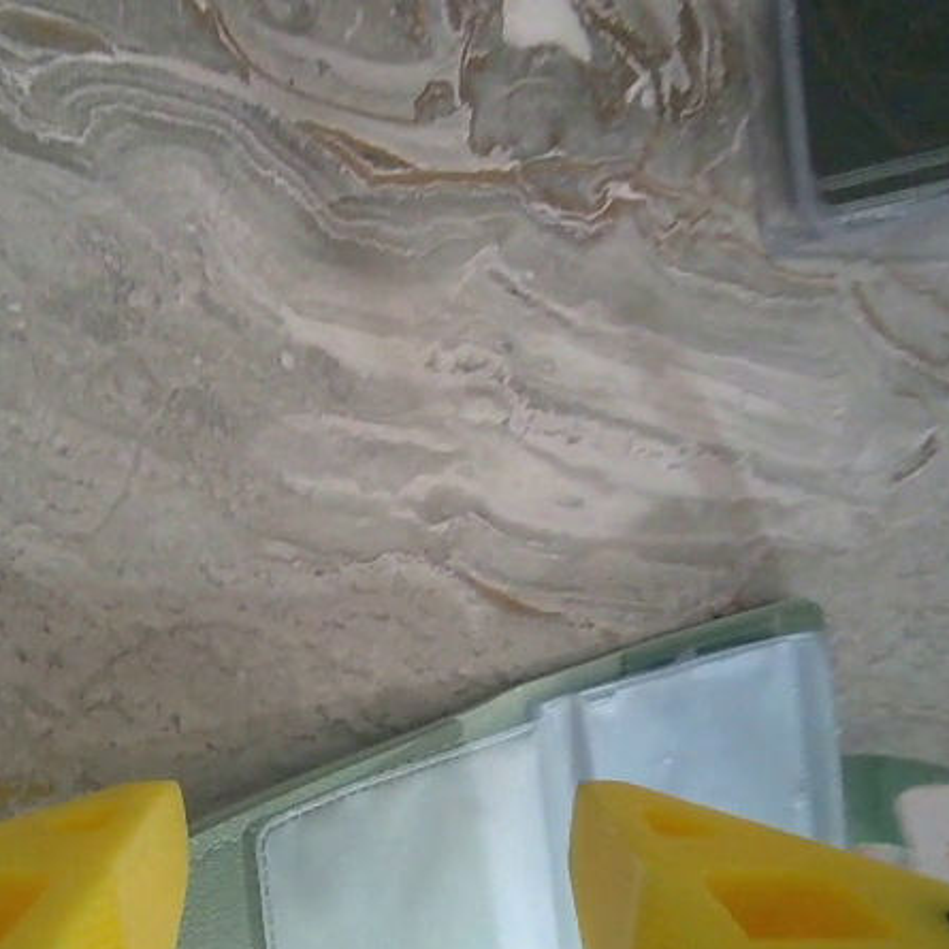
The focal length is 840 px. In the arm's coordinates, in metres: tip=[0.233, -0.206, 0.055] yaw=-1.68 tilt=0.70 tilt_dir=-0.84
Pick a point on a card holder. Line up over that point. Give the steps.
Card holder: pixel (698, 736)
Spot straight below the gripper: (244, 750)
Gap right in the picture ≈ 0.097 m
Gap up in the picture ≈ -0.007 m
Picture right, in the arm's axes = (cos(yaw), sin(yaw)) = (cos(-1.68), sin(-1.68)) = (-0.109, -0.994)
Picture up, in the arm's axes = (-sin(yaw), cos(yaw)) = (0.994, -0.109)
Move = gap right · picture right + gap up · picture up = 0.097 · (-0.109, -0.994) + (-0.007) · (0.994, -0.109) = (-0.018, -0.096) m
New position = tip + move = (0.233, -0.206) + (-0.018, -0.096) = (0.215, -0.302) m
Length of the move = √((-0.018)² + (-0.096)²) = 0.098 m
Lined up to begin with (within 0.02 m)? 0.098 ≥ 0.02, so no
